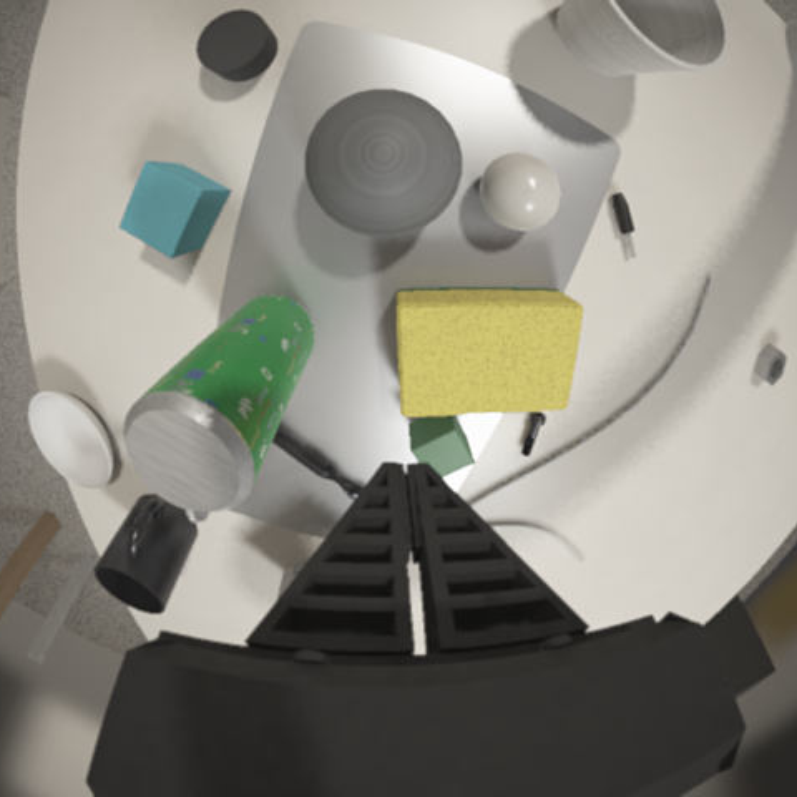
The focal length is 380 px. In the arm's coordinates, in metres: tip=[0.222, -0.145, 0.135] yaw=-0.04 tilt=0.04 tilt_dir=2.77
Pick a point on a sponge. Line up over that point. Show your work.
Sponge: at (485, 349)
Where the gripper would land: (395, 313)
Gap right in the picture ~ 0.048 m
Gap up in the picture ~ -0.006 m
Picture right, in the arm's axes = (cos(yaw), sin(yaw)) = (cos(-0.04), sin(-0.04)) = (0.999, -0.040)
Picture up, in the arm's axes = (-sin(yaw), cos(yaw)) = (0.040, 0.999)
Move = gap right * picture right + gap up * picture up = 0.048 * (0.999, -0.040) + (-0.006) * (0.040, 0.999) = (0.048, -0.008) m
New position = tip + move = (0.222, -0.145) + (0.048, -0.008) = (0.270, -0.153) m
Distance to move = sqrt(0.048**2 + (-0.008)**2) = 0.049 m
Lined up before the move (within 0.02 m)? 0.049 >= 0.02, so no
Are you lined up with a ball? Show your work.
Ball: at (382, 163)
Where the gripper would land: (395, 313)
Gap right in the picture ~ -0.009 m
Gap up in the picture ~ 0.083 m
Picture right, in the arm's axes = (cos(yaw), sin(yaw)) = (cos(-0.04), sin(-0.04)) = (0.999, -0.040)
Picture up, in the arm's axes = (-sin(yaw), cos(yaw)) = (0.040, 0.999)
Move = gap right * picture right + gap up * picture up = -0.009 * (0.999, -0.040) + 0.083 * (0.040, 0.999) = (-0.006, 0.083) m
New position = tip + move = (0.222, -0.145) + (-0.006, 0.083) = (0.216, -0.062) m
Distance to move = sqrt((-0.006)**2 + 0.083**2) = 0.083 m
Lined up (within 0.02 m)? 0.083 >= 0.02, so no
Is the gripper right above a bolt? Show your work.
Bolt: at (532, 432)
Where the gripper would land: (395, 313)
Gap right in the picture ~ 0.102 m
Gap up in the picture ~ -0.076 m
Picture right, in the arm's axes = (cos(yaw), sin(yaw)) = (cos(-0.04), sin(-0.04)) = (0.999, -0.040)
Picture up, in the arm's axes = (-sin(yaw), cos(yaw)) = (0.040, 0.999)
Move = gap right * picture right + gap up * picture up = 0.102 * (0.999, -0.040) + (-0.076) * (0.040, 0.999) = (0.099, -0.080) m
New position = tip + move = (0.222, -0.145) + (0.099, -0.080) = (0.321, -0.225) m
Distance to move = sqrt(0.099**2 + (-0.080)**2) = 0.127 m
Lined up (within 0.02 m)? 0.127 >= 0.02, so no
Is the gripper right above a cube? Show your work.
Cube: at (440, 444)
Where the gripper would land: (395, 313)
Gap right in the picture ~ 0.032 m
Gap up in the picture ~ -0.072 m
Picture right, in the arm's axes = (cos(yaw), sin(yaw)) = (cos(-0.04), sin(-0.04)) = (0.999, -0.040)
Picture up, in the arm's axes = (-sin(yaw), cos(yaw)) = (0.040, 0.999)
Move = gap right * picture right + gap up * picture up = 0.032 * (0.999, -0.040) + (-0.072) * (0.040, 0.999) = (0.029, -0.073) m
New position = tip + move = (0.222, -0.145) + (0.029, -0.073) = (0.251, -0.218) m
Distance to move = sqrt(0.029**2 + (-0.073)**2) = 0.079 m
Lined up (within 0.02 m)? 0.079 >= 0.02, so no
